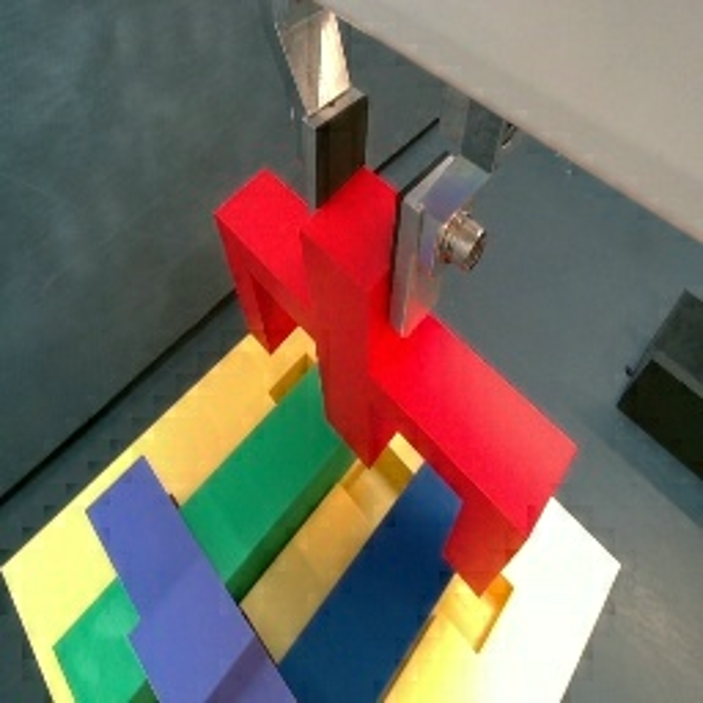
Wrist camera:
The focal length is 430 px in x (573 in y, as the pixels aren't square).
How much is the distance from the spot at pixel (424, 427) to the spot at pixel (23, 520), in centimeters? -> Approximately 29.1 centimeters.
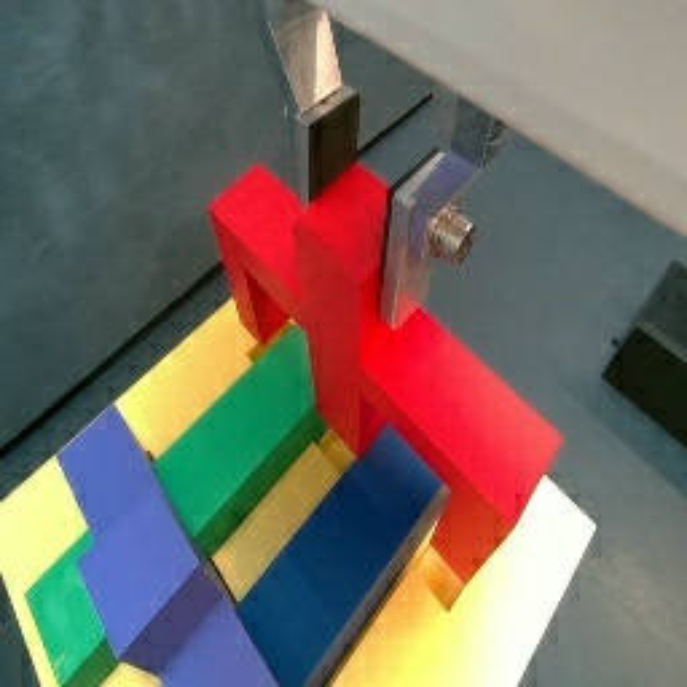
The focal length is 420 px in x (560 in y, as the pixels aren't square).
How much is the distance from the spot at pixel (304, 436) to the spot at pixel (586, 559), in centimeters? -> Approximately 18.6 centimeters.
